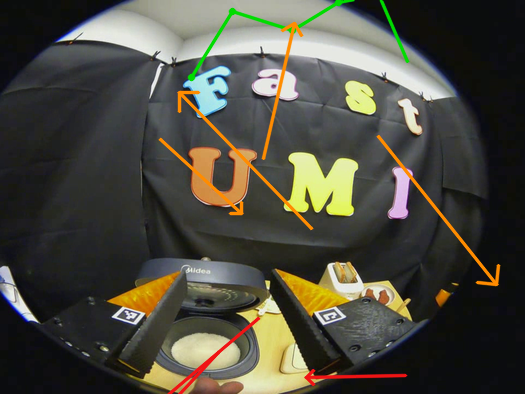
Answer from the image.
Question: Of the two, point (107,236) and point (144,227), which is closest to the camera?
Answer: Point (107,236).

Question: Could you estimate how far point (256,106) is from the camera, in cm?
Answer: 71.4 cm.

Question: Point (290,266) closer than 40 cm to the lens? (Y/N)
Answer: N.

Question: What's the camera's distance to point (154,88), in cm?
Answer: 64.3 cm.

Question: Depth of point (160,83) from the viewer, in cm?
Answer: 65.0 cm.

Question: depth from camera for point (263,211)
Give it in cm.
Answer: 76.2 cm.

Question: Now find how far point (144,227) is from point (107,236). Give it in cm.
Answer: 21.7 cm.

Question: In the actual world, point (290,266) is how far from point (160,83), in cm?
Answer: 129.7 cm.

